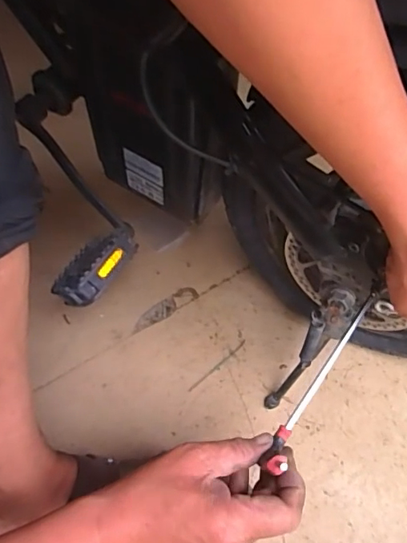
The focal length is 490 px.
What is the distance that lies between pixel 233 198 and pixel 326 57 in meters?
0.32

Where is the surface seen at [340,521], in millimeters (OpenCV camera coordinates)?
(144, 266, 482)

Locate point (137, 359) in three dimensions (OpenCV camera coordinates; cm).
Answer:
(-8.7, 12.2, 68.0)

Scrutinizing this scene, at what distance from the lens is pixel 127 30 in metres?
0.44

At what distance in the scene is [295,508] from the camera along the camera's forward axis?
317mm

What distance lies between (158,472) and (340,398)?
1.022 ft

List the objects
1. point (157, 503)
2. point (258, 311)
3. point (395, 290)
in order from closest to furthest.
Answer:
point (157, 503) → point (395, 290) → point (258, 311)

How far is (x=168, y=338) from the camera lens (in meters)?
0.70

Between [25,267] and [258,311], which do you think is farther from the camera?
[258,311]

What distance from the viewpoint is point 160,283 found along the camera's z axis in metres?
0.77

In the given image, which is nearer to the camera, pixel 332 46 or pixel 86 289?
pixel 332 46

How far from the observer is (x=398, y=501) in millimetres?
482

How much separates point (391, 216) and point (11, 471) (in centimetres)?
36.7

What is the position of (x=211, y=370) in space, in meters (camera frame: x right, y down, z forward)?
(0.011, 0.131, 0.644)

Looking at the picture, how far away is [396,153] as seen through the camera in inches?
10.89

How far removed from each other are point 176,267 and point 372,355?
0.33 m

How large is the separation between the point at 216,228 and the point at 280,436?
49.4 cm

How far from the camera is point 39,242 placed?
0.87 meters

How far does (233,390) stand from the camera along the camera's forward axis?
2.028 feet

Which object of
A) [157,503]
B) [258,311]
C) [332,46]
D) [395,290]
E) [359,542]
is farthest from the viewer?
[258,311]

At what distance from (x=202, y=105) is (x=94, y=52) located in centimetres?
13.6

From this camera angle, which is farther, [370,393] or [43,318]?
[43,318]

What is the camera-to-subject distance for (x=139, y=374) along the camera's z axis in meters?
0.66
